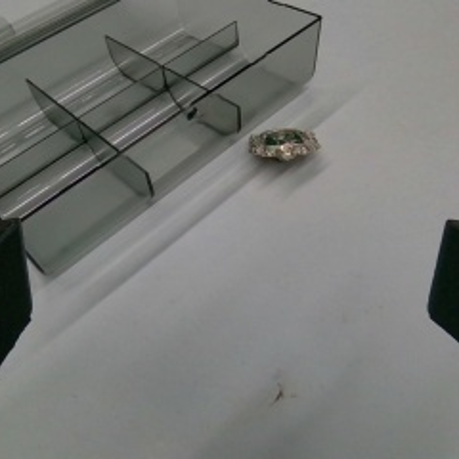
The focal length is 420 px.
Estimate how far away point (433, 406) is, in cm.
13.8
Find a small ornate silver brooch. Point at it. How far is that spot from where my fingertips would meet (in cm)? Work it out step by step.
Where the fingertips would meet: at (236, 253), depth ≈ 11.2 cm
Small ornate silver brooch: at (282, 144), depth ≈ 20.3 cm
Ahead = object depth - fingertip depth = 20.3 - 11.2 = 9.1 cm
Right of the fingertips ≈ 3.1 cm
Down from the fingertips ≈ -4.8 cm
Straight-line distance = √(ahead² + right² + down²) = √(9.1² + 3.1² + (-4.8)²) = 10.7 cm
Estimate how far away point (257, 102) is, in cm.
21.4
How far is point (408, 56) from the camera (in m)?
0.25
